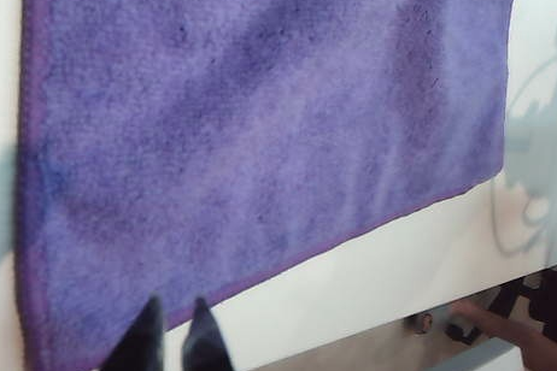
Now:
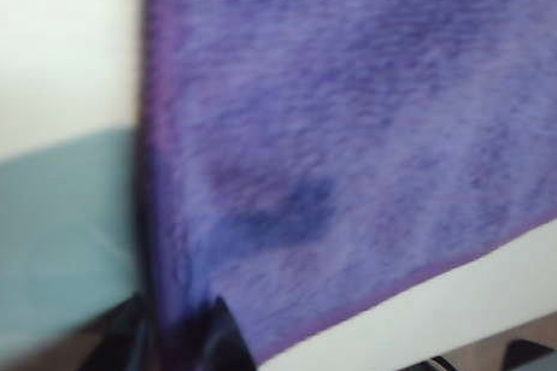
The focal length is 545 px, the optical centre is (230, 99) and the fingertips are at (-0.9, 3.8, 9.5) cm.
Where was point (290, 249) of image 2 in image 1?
[124, 260]
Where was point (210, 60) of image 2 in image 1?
[63, 130]
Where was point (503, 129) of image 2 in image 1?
[272, 180]
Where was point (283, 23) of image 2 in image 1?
[111, 109]
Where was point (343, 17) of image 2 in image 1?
[149, 106]
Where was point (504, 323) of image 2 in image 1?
[310, 343]
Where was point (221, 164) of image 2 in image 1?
[73, 200]
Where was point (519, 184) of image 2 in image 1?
[292, 221]
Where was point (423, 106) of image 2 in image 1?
[204, 160]
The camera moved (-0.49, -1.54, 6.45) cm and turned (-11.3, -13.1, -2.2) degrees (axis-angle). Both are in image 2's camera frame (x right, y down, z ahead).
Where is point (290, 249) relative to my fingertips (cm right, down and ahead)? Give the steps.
Same point in image 1: (124, 260)
Lens distortion: small
Corrected for the turn = (124, 260) rotated by (11.3, 13.1, 2.2) degrees = (248, 144)
Disparity in y = 144 - 249 = -105 px
Pixels from centre = 144 - 99 = 45 px
Depth = (focal length * move down - pixels from centre * move ahead) / disparity = (545 * (-1.54) - 45 * 6.45) / (-105) = (-839.3 - 290.25) / (-105) = -1129.55 / (-105) = 10.8 cm
Right of the camera = (x - centre x) * depth / focal length = (290 - 230) * 10.8 / 545 = 1.2 cm
Down from the camera = (y - centre y) * depth / focal length = (249 - 99) * 10.8 / 545 = 3.0 cm
Offset = (right, down, depth) - fingertips = (1.2, 3.0, 10.8) - (-0.9, 3.8, 9.5) = (2.1, -0.8, 1.3) cm
Between the fingers? no
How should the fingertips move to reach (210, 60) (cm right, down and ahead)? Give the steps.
Same point in image 1: (63, 130)
Lens distortion: small
Corrected for the turn = (63, 130) rotated by (11.3, 13.1, 2.2) degrees = (193, 19)
Disparity in y = 19 - 60 = -41 px
Pixels from centre = 19 - 99 = -80 px
Depth = (focal length * move down - pixels from centre * move ahead) / disparity = (545 * (-1.54) - (-80) * 6.45) / (-41) = (-839.3 - (-516)) / (-41) = -323.3 / (-41) = 7.9 cm
Right of the camera = (x - centre x) * depth / focal length = (210 - 230) * 7.9 / 545 = -0.3 cm
Down from the camera = (y - centre y) * depth / focal length = (60 - 99) * 7.9 / 545 = -0.6 cm
Offset = (right, down, depth) - fingertips = (-0.3, -0.6, 7.9) - (-0.9, 3.8, 9.5) = (0.6, -4.4, -1.6) cm
Between the fingers? no
